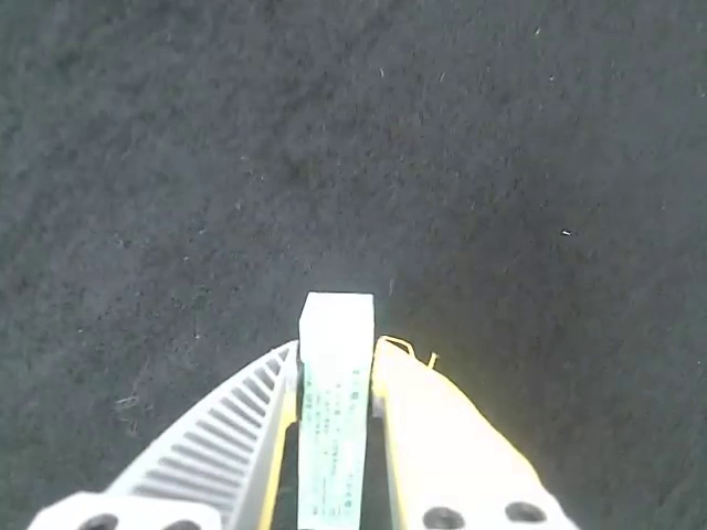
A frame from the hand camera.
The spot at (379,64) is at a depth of 181 millimeters.
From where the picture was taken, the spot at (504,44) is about 192 millimeters away.
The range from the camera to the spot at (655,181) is 214 millimeters.
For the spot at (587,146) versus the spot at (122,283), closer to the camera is the spot at (122,283).
